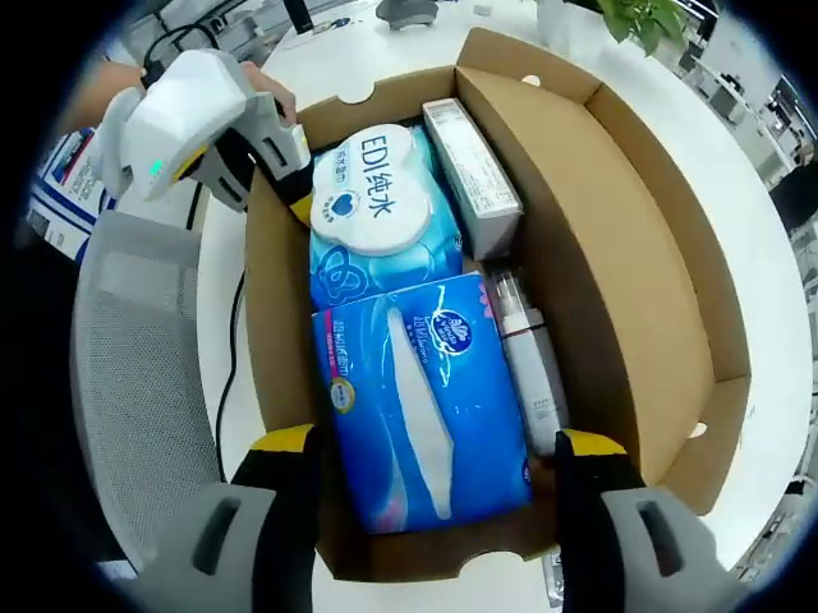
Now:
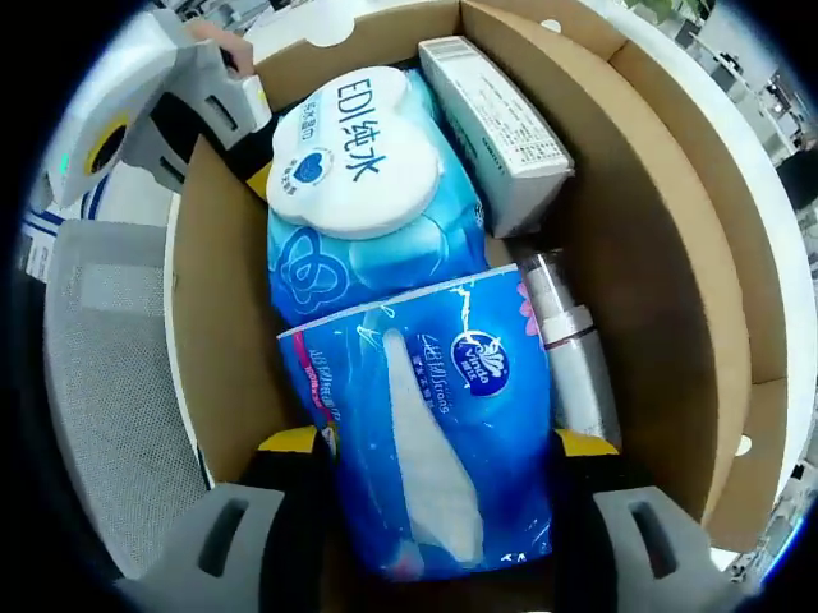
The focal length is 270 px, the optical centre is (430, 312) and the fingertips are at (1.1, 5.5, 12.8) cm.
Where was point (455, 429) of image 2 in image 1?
[434, 375]
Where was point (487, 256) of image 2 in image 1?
[464, 270]
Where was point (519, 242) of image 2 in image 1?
[494, 262]
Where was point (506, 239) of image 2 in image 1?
[483, 261]
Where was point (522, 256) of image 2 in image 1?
[493, 272]
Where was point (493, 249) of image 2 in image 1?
[470, 267]
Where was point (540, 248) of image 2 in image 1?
[509, 266]
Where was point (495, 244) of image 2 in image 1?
[473, 264]
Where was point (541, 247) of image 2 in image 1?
[510, 265]
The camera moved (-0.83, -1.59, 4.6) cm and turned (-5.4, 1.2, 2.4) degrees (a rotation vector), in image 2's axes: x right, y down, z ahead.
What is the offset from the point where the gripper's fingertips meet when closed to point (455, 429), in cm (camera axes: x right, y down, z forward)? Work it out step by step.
In image 1: (434, 375)
Lens distortion: too large to triangulate
Depth by eye ≈ 7.8 cm
Right of the camera ≈ 0.8 cm
Down from the camera ≈ 3.6 cm
From the fingertips = (right, down, depth) − fingertips = (0.8, 3.6, 7.8) − (1.1, 5.5, 12.8) = (-0.3, -1.9, -5.0) cm
Would closing now pinch that exact spot? no
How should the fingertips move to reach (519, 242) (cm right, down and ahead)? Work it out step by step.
In image 1: (494, 262)
Lens distortion: too large to triangulate
Depth by eye ≈ 13.6 cm
Right of the camera ≈ 4.8 cm
Down from the camera ≈ -3.8 cm
From the fingertips = (right, down, depth) − fingertips = (4.8, -3.8, 13.6) − (1.1, 5.5, 12.8) = (3.7, -9.3, 0.8) cm
Would closing now pinch that exact spot? no
